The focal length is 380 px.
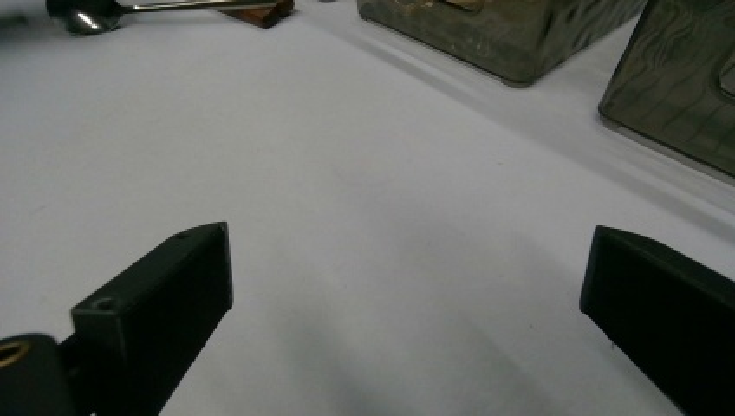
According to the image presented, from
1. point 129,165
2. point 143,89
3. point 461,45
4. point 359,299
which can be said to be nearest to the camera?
point 359,299

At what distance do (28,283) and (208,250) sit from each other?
133 millimetres

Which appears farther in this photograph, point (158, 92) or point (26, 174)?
point (158, 92)

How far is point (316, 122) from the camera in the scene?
8.08 inches

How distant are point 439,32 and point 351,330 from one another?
7.29 inches

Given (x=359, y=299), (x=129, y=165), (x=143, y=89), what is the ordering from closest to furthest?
1. (x=359, y=299)
2. (x=129, y=165)
3. (x=143, y=89)

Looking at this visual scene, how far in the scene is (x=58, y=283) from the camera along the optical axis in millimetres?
154

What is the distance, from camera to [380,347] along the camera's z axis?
125 mm

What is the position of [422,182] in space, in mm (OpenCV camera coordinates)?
(25, -11, 170)

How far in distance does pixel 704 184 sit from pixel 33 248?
0.290m

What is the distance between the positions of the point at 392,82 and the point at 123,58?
0.674 feet

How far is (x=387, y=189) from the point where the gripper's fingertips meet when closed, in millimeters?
59

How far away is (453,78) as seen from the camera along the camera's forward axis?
0.219 metres

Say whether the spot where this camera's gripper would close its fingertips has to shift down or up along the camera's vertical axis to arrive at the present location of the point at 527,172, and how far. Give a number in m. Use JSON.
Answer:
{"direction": "up", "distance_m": 0.022}

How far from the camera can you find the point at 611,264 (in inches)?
2.86

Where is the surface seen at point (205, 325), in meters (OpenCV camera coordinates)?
(-0.034, 0.025, 0.079)

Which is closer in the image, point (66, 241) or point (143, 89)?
point (66, 241)

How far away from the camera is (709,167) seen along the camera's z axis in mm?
161

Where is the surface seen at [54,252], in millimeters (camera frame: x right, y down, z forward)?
(-137, 20, 165)

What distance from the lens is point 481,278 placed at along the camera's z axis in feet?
0.453

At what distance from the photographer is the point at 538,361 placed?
4.64 inches

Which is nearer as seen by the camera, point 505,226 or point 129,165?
point 505,226

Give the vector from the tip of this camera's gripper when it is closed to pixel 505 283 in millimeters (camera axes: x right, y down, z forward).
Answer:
(41, 21, 23)

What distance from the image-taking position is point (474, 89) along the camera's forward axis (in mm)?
211

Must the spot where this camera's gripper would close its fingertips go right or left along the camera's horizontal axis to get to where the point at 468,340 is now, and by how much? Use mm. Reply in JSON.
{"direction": "right", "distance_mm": 25}

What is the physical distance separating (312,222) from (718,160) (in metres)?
0.172

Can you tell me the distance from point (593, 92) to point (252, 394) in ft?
0.701
